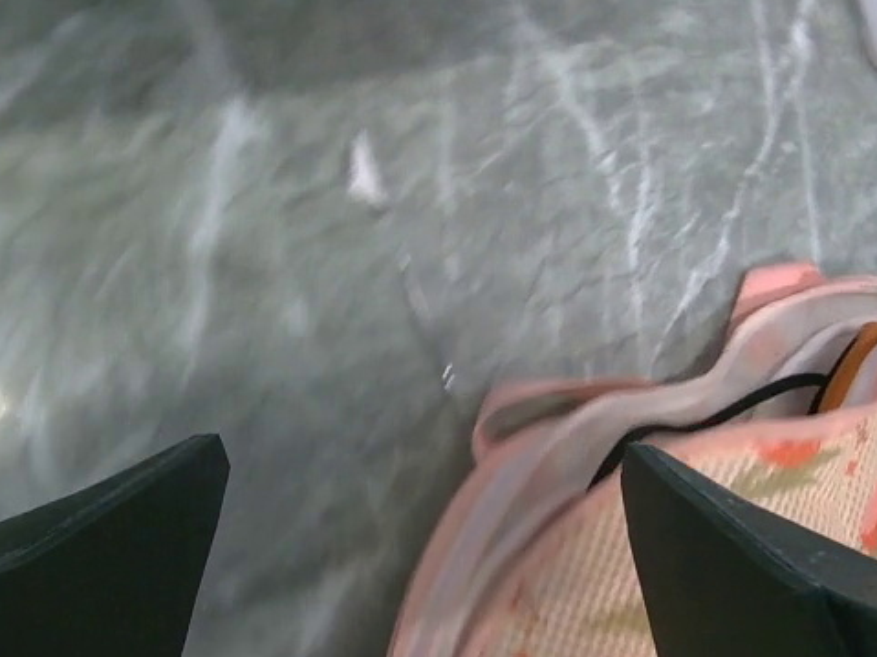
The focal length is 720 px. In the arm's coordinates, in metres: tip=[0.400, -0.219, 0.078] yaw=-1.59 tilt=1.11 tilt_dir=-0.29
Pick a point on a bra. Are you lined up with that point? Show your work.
Bra: at (863, 352)
Spot straight below the gripper: (327, 461)
Gap right in the image ≈ 0.176 m
Gap up in the image ≈ 0.041 m
Image right, in the arm's axes = (cos(yaw), sin(yaw)) = (cos(-1.59), sin(-1.59)) = (-0.019, -1.000)
Image up, in the arm's axes = (-sin(yaw), cos(yaw)) = (1.000, -0.019)
Move = gap right * image right + gap up * image up = 0.176 * (-0.019, -1.000) + 0.041 * (1.000, -0.019) = (0.038, -0.177) m
New position = tip + move = (0.400, -0.219) + (0.038, -0.177) = (0.438, -0.396) m
Distance to move = sqrt(0.038^2 + (-0.177)^2) = 0.181 m
Lined up (within 0.02 m)? 0.181 >= 0.02, so no
